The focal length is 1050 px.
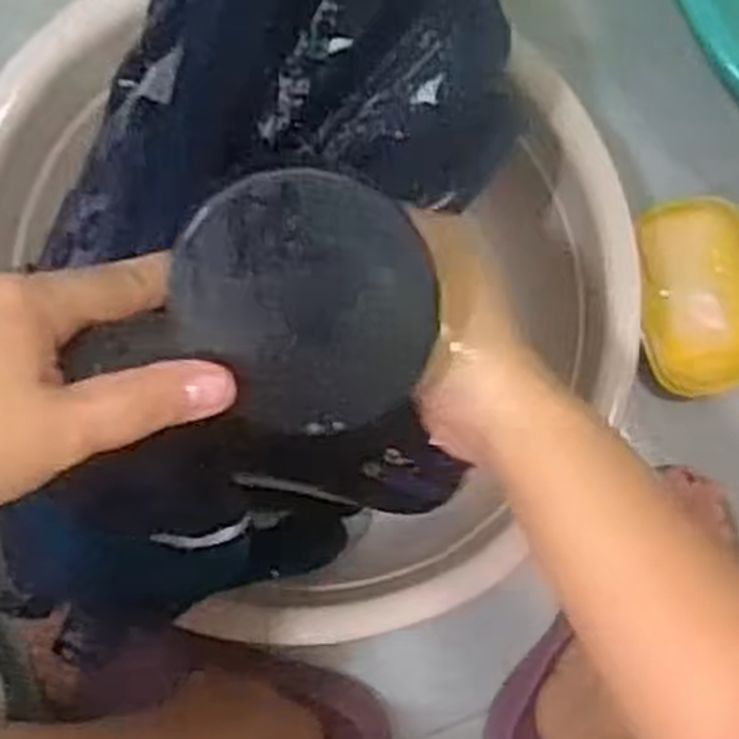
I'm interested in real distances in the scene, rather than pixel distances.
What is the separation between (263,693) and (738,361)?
400 millimetres

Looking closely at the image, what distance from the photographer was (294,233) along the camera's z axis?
35.0 centimetres

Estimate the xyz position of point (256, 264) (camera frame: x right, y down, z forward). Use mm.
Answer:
(-33, -31, 351)

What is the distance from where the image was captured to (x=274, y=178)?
1.135 feet

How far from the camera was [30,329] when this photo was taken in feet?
1.125

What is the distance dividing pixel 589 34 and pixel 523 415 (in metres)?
0.497

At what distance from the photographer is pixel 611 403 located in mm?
627

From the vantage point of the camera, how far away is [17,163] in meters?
0.660

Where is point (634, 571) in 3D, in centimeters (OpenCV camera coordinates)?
(9.1, 6.9, 34.6)

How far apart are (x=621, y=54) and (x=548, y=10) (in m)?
0.061

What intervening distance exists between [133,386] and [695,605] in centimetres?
19.5

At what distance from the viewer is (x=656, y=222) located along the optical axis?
2.412ft

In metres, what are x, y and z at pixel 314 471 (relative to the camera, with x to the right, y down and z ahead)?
(-0.031, 0.064, 0.642)

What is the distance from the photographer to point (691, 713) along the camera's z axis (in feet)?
1.065

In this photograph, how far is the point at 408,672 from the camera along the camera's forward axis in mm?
758

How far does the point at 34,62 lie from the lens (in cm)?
66.5
